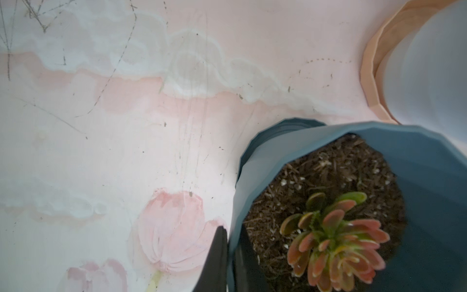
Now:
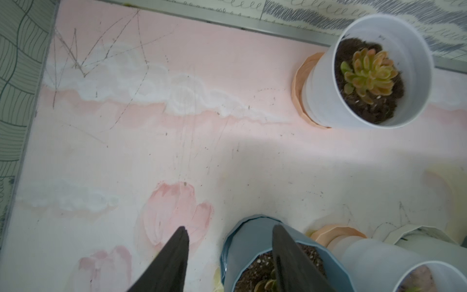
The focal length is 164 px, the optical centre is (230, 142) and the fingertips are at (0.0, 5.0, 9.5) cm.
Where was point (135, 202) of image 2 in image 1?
[127, 212]
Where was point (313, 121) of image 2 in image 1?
[393, 118]
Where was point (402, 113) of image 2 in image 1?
out of view
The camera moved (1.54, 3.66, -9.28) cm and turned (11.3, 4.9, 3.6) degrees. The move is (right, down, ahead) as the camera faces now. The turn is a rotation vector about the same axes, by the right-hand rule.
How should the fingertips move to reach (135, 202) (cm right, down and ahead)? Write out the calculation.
In image 1: (127, 212)
Lens distortion: small
With the camera's turn undone = (127, 212) rotated by (-11.3, -4.9, -3.6) degrees = (98, 269)
Shift in y = 269 - 202 = 67 px
Pixels from centre = 269 - 142 = 127 px
Depth = (focal length · move down - pixels from centre · move ahead) / shift = (164 · 3.66 - 127 · (-9.28)) / 67 = (600.24 - (-1178.56)) / 67 = 1778.8 / 67 = 26.5 cm
Right of the camera ≈ -15.3 cm
Down from the camera ≈ 9.2 cm
Offset = (right, down, depth) - fingertips = (-15.3, 9.2, 26.5) - (0.0, 5.0, 9.5) = (-15.3, 4.2, 17.0) cm
Would the fingertips close on that exact spot? no
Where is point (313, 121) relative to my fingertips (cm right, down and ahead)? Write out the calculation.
In image 1: (393, 118)
Lens distortion: small
With the camera's turn undone = (393, 118) rotated by (-11.3, -4.9, -3.6) degrees = (365, 142)
Shift in x = 365 - 313 = 52 px
Pixels from centre = 365 - 230 = 135 px
Depth = (focal length · move right - pixels from centre · move ahead) / shift = (164 · 1.54 - 135 · (-9.28)) / 52 = (252.56 - (-1252.8)) / 52 = 1505.36 / 52 = 28.9 cm
Right of the camera ≈ 14.8 cm
Down from the camera ≈ -3.4 cm
Offset = (right, down, depth) - fingertips = (14.8, -3.4, 28.9) - (0.0, 5.0, 9.5) = (14.8, -8.4, 19.4) cm
Would the fingertips close on that exact spot? no
